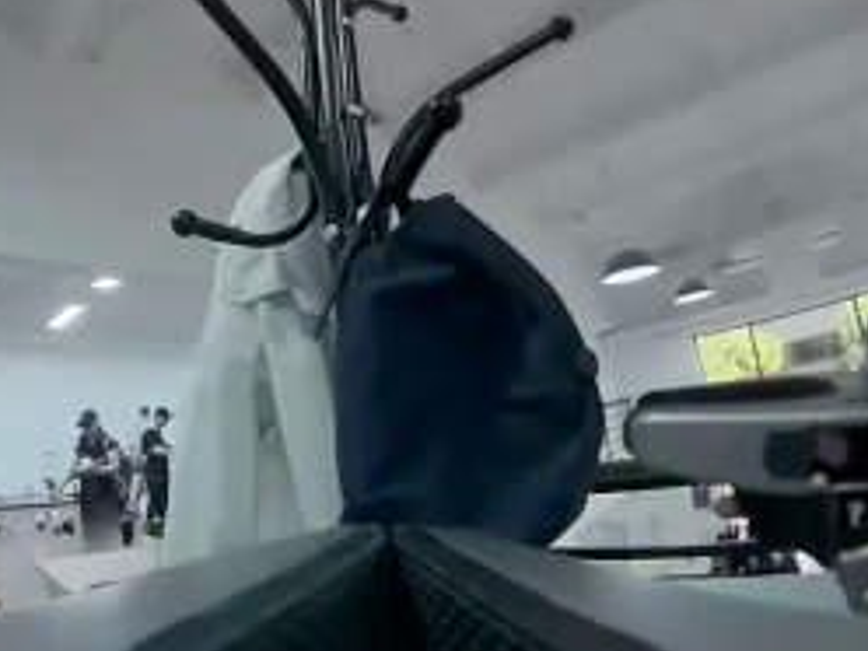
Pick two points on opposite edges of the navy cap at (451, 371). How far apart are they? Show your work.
Real span ≈ 13.3 cm
Edge pixels: (337, 371), (596, 371)
Apparent span = 596 − 337 = 259 px
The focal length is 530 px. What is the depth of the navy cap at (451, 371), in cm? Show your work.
Depth = focal length × real span ÷ apparent span = 530 × 13.3 ÷ 259 = 27.2 cm
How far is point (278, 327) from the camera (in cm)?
46.0
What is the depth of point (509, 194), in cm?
531.3
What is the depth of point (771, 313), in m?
5.497
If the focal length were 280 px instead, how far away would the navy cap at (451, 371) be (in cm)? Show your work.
Depth = focal length × real span ÷ apparent span = 280 × 13.3 ÷ 259 = 14.4 cm
